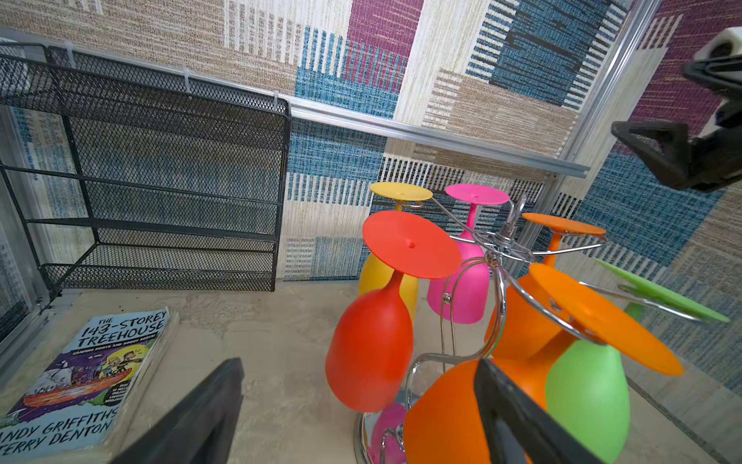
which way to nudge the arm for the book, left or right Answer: Left
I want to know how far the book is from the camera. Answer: 295 mm
